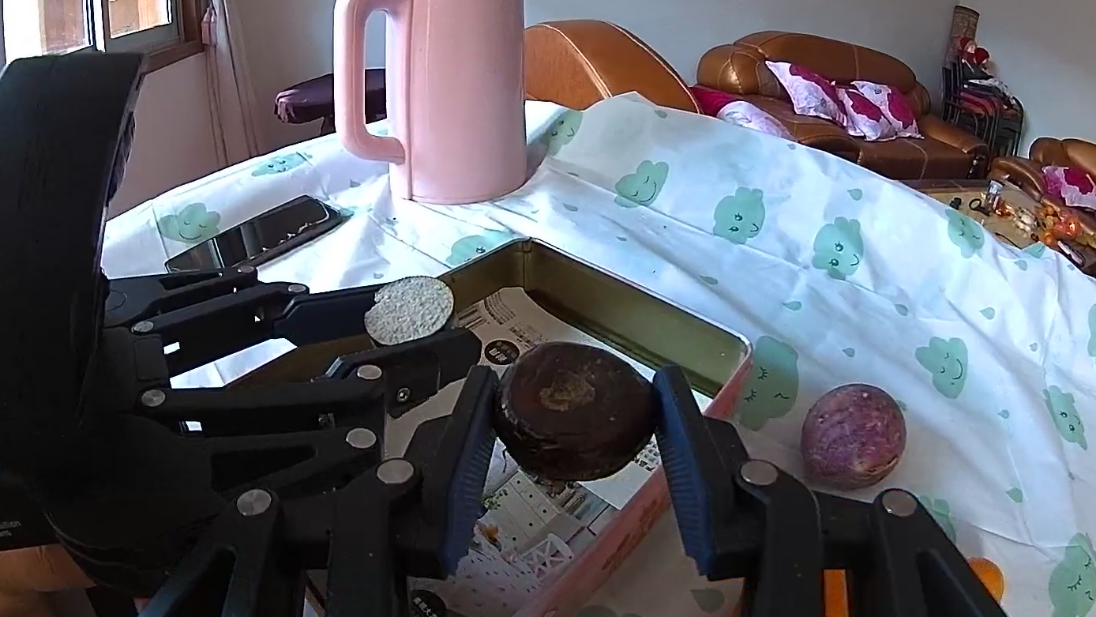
Query: If the dark brown round fruit seen at (x=572, y=410) were used as a stand-in for the size of the pink kettle, would that overestimate or underestimate the size of the pink kettle?
(A) overestimate
(B) underestimate
Result: B
Query: Suppose the robot is aiming for the purple mottled fruit seen at (x=853, y=428) but is positioned above the dark brown round fruit seen at (x=572, y=410) by mistake. To fix this, should it move right or left?
(A) left
(B) right
Result: B
Query: Which of the two gets the smaller horizontal pixel coordinate, the dark brown round fruit seen at (x=572, y=410) or the purple mottled fruit seen at (x=853, y=428)?
(A) the purple mottled fruit
(B) the dark brown round fruit
Result: B
Query: Pulled directly away from the camera, would the dark brown round fruit seen at (x=572, y=410) lead the way ahead of the purple mottled fruit seen at (x=853, y=428)?
(A) no
(B) yes
Result: A
Query: If you set aside whichever of the dark brown round fruit seen at (x=572, y=410) and the pink kettle is farther from the camera, is the pink kettle what remains?
(A) yes
(B) no
Result: B
Query: Held up at the same distance, which would hide a larger area of the wall behind it, the dark brown round fruit seen at (x=572, y=410) or the pink kettle?
(A) the dark brown round fruit
(B) the pink kettle
Result: B
